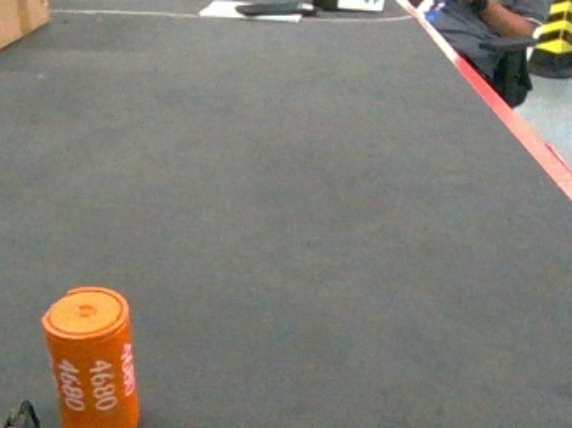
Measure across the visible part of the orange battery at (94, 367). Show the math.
True size ≈ 4.2 cm
Edge pixels: (52, 371), (132, 364)
Size in pixels = √((132 - 52)² + (371 - 364)²) = 80 px
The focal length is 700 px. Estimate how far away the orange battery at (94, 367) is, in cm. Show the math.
Depth = focal length · true size / size in pixels = 700 · 4.2 / 80 = 36.8 cm
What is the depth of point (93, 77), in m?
1.060
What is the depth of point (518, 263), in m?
0.601
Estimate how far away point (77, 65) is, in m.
1.118
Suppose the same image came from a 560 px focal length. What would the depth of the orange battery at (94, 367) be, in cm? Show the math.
Depth = focal length · true size / size in pixels = 560 · 4.2 / 80 = 29.4 cm
